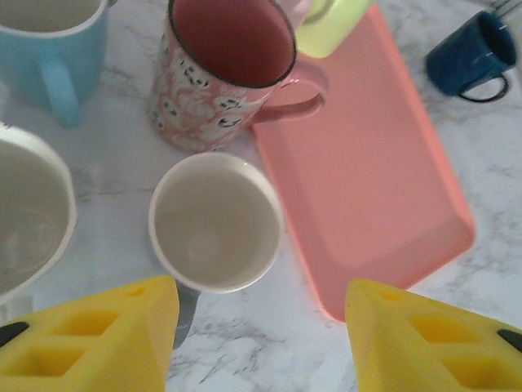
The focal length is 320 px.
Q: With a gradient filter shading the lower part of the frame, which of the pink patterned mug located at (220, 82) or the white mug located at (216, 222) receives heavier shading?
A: the white mug
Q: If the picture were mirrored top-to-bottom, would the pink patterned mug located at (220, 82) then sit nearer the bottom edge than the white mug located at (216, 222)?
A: yes
